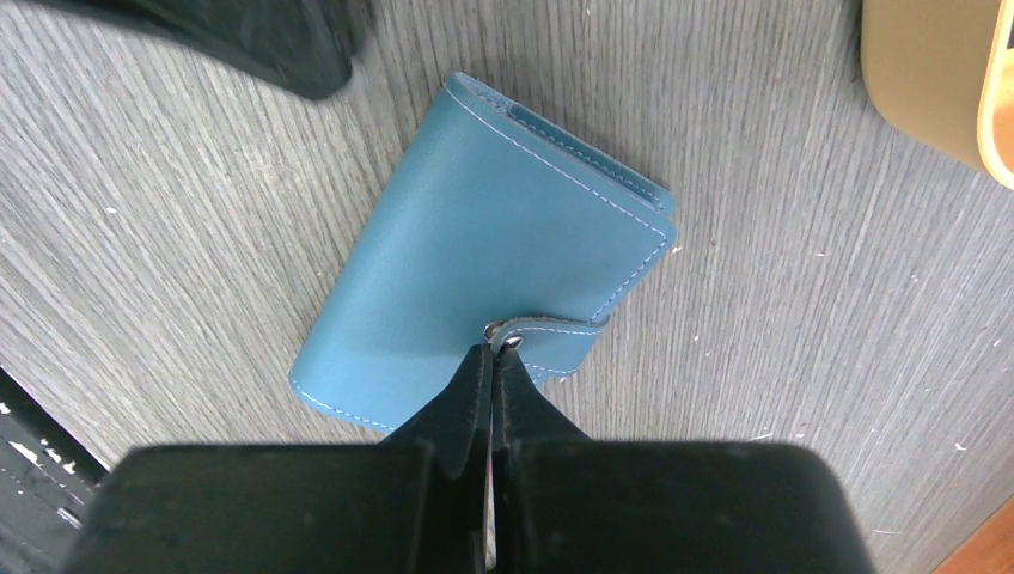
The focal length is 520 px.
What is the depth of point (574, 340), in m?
0.155
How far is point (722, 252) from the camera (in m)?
0.173
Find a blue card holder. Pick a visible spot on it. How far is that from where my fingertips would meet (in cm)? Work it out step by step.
Where the fingertips would meet: pixel (490, 356), depth ~ 14.9 cm
Blue card holder: pixel (519, 232), depth ~ 13.1 cm
Ahead = object depth - fingertip depth = 13.1 - 14.9 = -1.8 cm
Right of the fingertips ~ 0.8 cm
Down from the fingertips ~ -3.3 cm
Straight-line distance = sqrt(ahead**2 + right**2 + down**2) = sqrt((-1.8)**2 + 0.8**2 + (-3.3)**2) = 3.8 cm
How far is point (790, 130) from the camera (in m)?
0.149
